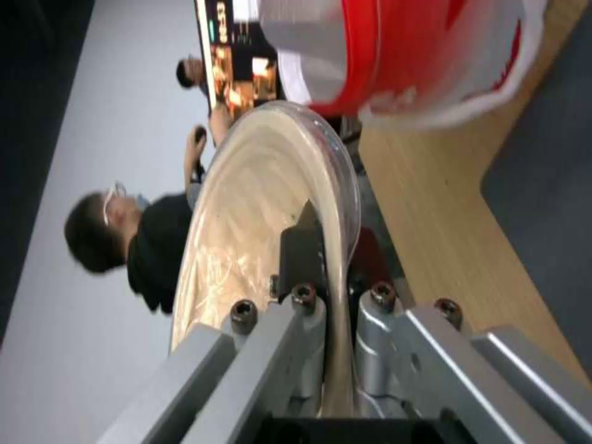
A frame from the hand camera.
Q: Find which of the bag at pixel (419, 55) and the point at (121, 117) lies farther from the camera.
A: point at (121, 117)
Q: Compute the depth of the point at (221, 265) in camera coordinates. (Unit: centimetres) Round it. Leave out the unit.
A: 19
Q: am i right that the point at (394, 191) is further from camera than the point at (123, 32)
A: No.
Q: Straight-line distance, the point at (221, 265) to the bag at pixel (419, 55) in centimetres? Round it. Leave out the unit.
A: 19
